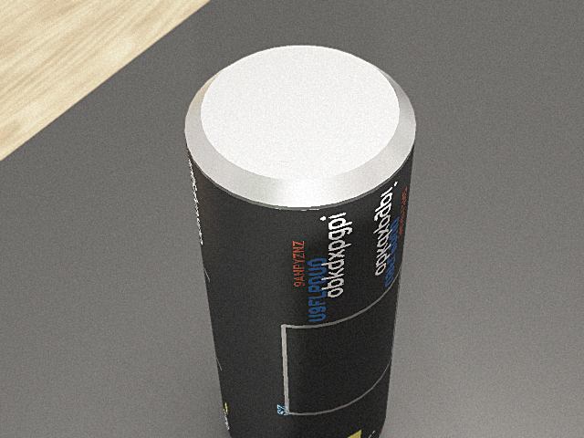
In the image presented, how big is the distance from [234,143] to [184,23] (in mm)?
260

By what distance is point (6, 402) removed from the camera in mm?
326

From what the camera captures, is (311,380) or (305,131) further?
(311,380)

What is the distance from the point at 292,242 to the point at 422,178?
18.4 centimetres

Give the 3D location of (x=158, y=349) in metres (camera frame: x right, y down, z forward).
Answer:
(-0.046, 0.045, 0.339)

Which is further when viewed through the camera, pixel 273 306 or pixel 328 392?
pixel 328 392

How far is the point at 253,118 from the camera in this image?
0.720 feet

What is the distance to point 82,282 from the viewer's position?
35.9cm

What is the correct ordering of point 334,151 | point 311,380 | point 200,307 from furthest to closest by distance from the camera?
point 200,307, point 311,380, point 334,151

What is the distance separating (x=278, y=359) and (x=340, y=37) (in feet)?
0.765

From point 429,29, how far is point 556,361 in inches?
7.24

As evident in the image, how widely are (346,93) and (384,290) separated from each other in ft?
0.172

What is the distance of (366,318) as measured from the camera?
0.807ft

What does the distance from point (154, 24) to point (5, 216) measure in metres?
1.287

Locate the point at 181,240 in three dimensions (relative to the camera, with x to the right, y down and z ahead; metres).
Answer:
(-0.042, 0.008, 0.372)

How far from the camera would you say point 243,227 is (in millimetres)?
217

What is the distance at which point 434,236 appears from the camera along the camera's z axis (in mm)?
370

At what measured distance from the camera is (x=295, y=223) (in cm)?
21.1

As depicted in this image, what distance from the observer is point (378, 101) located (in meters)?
0.222

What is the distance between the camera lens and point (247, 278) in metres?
0.231

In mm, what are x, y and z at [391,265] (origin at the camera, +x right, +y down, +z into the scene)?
(24, 12, 240)

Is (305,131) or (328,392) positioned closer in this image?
(305,131)

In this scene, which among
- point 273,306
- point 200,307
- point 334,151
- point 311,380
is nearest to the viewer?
point 334,151
